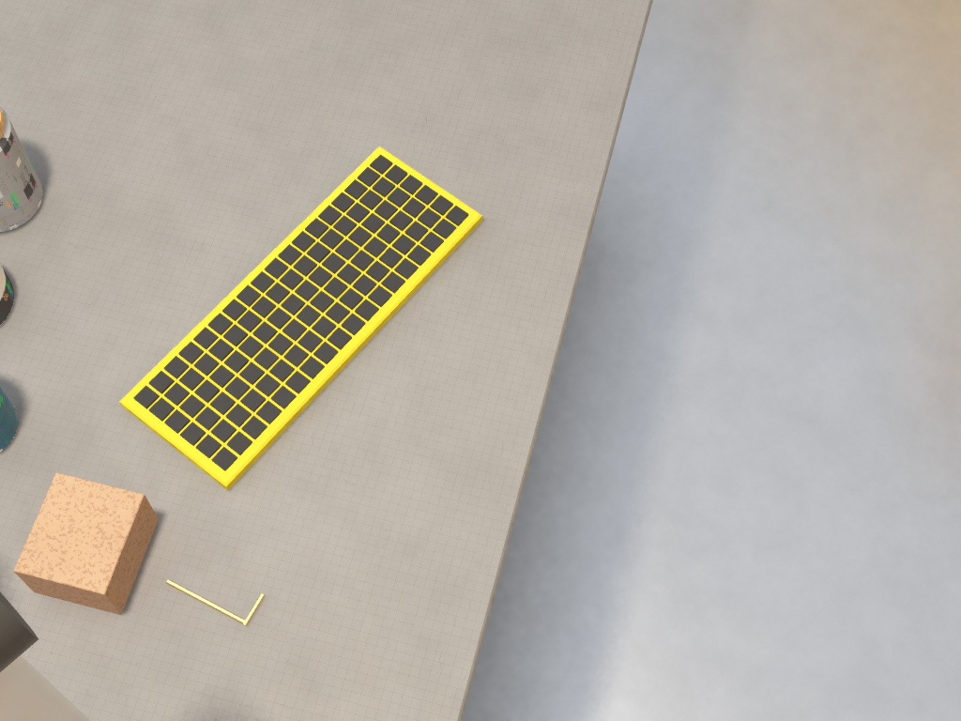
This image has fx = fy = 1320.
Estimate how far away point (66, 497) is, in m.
1.082
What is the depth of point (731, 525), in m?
1.793
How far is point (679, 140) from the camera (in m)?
2.084
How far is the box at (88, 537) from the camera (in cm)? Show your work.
Real size ≈ 10.1 cm
Opposite edges: (64, 600), (108, 486)
Apparent size = √((108 - 64)² + (600 - 486)²) = 122 px
Distance = focal length · real size / apparent size = 1320 · 10.1 / 122 = 109.3 cm
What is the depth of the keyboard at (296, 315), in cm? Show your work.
Real size ≈ 35.8 cm
Opposite edges: (172, 447), (426, 178)
Apparent size = √((426 - 172)² + (447 - 178)²) = 370 px
Distance = focal length · real size / apparent size = 1320 · 35.8 / 370 = 127.7 cm
